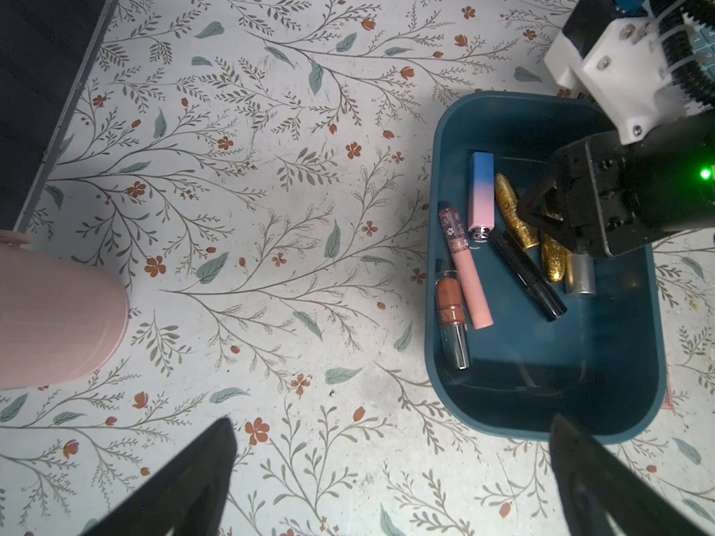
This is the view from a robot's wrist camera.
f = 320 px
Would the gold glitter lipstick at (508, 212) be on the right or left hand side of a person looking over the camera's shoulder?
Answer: right
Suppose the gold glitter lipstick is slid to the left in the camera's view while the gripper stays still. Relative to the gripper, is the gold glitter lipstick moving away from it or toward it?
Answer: toward it
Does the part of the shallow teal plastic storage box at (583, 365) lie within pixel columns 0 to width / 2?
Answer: no
